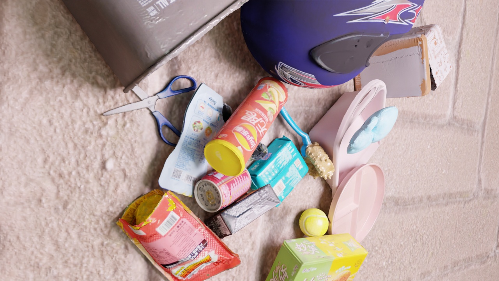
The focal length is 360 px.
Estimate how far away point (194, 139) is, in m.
0.612
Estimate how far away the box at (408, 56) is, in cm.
83.1
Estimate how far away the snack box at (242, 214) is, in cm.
67.2
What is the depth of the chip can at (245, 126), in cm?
63.5
